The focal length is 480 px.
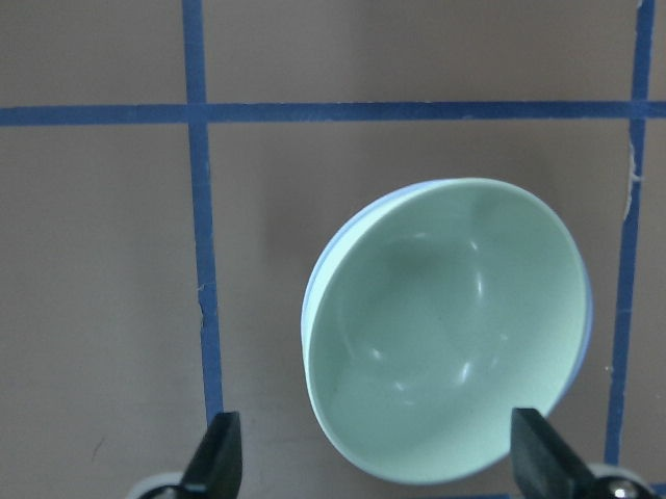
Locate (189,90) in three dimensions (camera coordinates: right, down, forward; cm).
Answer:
(-7.5, -8.3, 24.9)

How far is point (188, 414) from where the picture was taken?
0.907 ft

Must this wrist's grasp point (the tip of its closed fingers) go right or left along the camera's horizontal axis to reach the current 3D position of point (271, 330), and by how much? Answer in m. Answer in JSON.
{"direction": "left", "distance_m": 0.049}

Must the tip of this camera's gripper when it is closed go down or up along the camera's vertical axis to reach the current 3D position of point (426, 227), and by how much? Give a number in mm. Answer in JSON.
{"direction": "up", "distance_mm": 70}

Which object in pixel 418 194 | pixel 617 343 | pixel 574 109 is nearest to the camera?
pixel 418 194

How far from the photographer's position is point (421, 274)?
0.853 ft

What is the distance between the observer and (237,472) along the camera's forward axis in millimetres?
143

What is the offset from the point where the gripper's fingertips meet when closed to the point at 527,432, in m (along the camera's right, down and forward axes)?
(0.041, -0.007, -0.026)

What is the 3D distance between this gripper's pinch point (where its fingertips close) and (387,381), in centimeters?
10.0

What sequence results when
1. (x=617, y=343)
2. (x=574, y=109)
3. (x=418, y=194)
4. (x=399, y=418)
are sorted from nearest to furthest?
1. (x=418, y=194)
2. (x=399, y=418)
3. (x=574, y=109)
4. (x=617, y=343)

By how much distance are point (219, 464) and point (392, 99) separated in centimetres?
19.9

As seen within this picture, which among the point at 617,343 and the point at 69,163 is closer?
the point at 69,163

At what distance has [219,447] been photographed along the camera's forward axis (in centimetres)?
12.5

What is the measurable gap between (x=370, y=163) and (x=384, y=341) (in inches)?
3.82

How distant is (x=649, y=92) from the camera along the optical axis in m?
0.264

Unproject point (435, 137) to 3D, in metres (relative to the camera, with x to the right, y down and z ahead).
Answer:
(0.054, -0.061, 0.260)

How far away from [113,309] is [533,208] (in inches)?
8.68

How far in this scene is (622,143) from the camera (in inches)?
10.51

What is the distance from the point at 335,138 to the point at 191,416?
0.177 metres

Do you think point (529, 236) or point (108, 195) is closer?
point (529, 236)

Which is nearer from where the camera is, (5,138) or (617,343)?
(5,138)

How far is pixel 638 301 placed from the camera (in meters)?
0.282

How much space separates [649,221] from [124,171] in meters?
0.292

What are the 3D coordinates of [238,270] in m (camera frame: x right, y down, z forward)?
(-0.053, 0.011, 0.265)

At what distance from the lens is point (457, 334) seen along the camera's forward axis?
0.268 m

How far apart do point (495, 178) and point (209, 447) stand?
20.6 cm

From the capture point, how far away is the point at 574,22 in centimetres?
25.5
